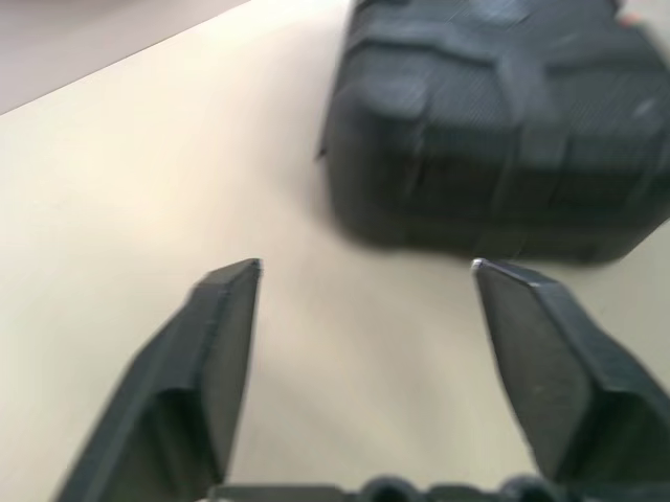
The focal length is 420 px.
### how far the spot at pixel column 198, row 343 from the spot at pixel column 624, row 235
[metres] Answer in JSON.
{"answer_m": 0.156}

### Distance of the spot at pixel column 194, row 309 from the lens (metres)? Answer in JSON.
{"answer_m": 0.071}

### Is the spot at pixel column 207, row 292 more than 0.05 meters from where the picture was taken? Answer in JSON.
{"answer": true}

